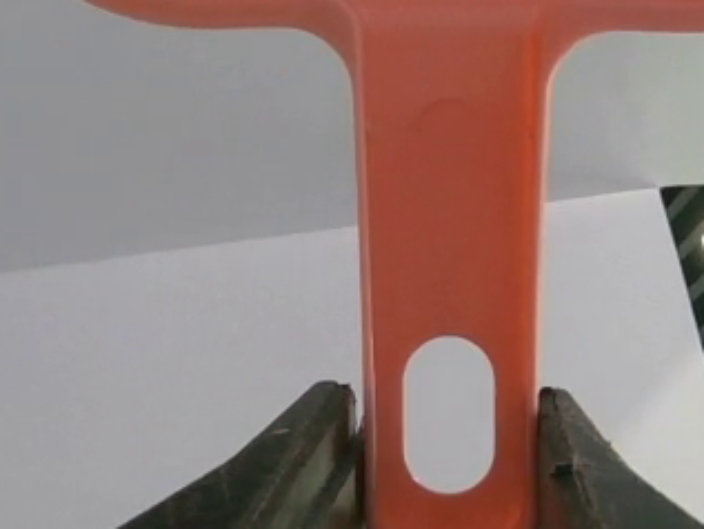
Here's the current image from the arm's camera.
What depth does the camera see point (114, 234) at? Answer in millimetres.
Approximately 1027 mm.
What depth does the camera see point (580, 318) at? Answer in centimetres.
Approximately 109.4 cm.
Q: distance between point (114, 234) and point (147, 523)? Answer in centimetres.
Approximately 96.1 cm.
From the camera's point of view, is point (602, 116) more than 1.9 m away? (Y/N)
N.
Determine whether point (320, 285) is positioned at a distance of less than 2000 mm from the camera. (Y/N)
Y.
